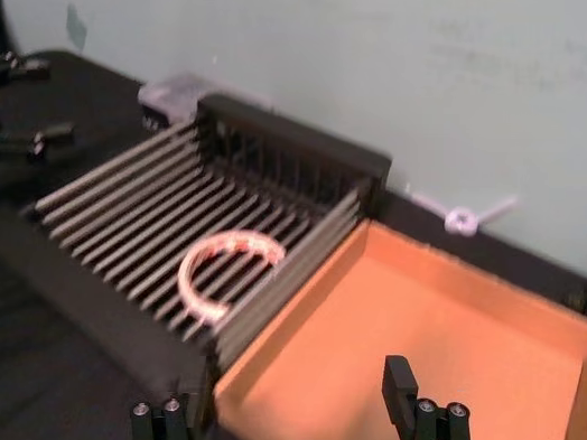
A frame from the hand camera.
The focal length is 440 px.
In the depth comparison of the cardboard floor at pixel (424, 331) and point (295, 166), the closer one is the cardboard floor at pixel (424, 331).
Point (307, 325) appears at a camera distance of 0.346 metres.
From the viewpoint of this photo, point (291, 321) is 0.320 metres away.
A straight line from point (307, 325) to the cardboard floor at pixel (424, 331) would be 0.092 metres long.
